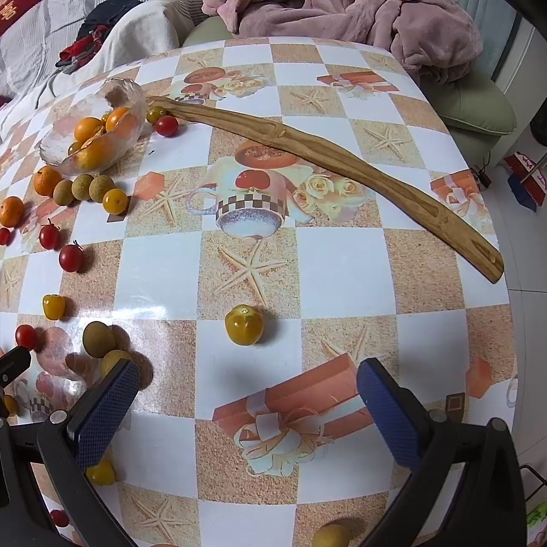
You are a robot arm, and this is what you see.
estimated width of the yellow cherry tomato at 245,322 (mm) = 22
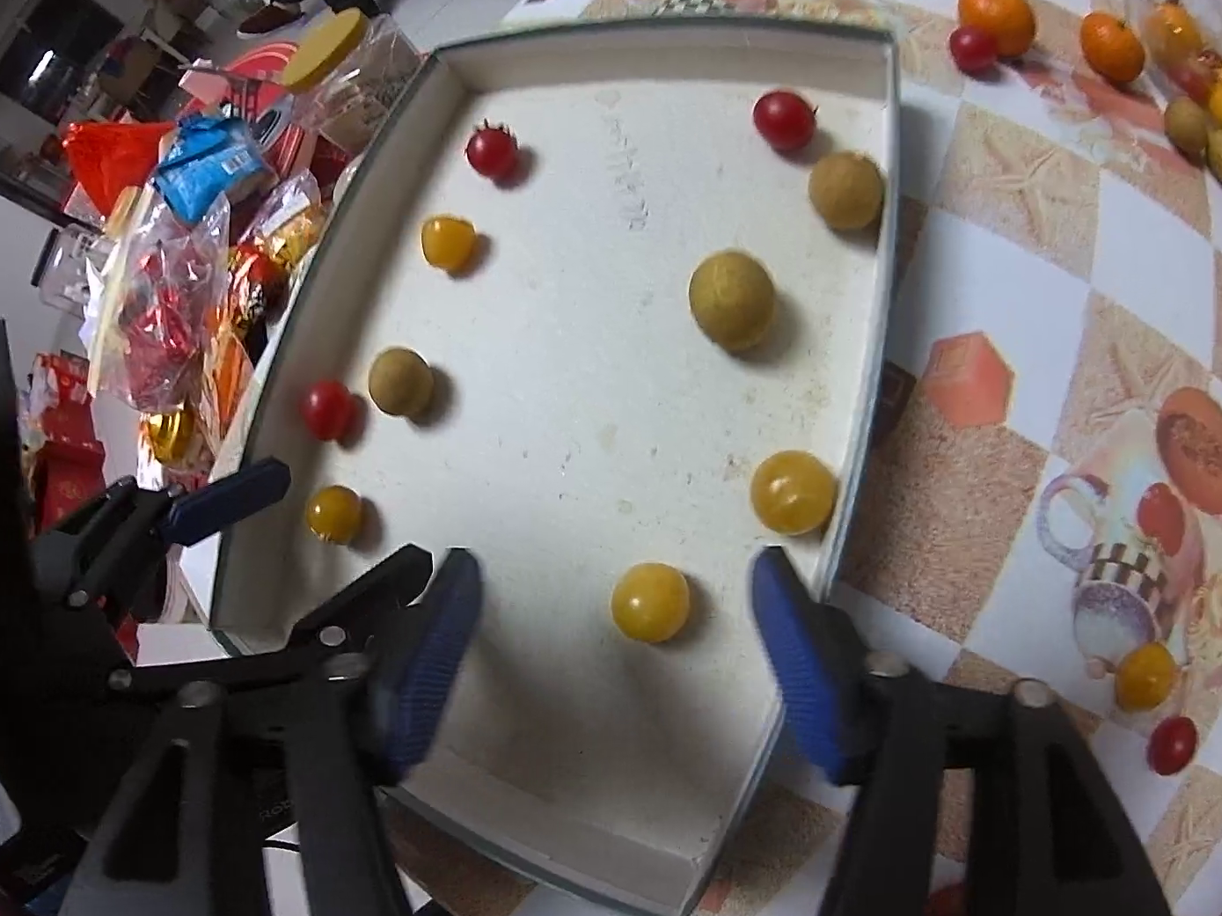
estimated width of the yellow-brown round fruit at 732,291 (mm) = 26
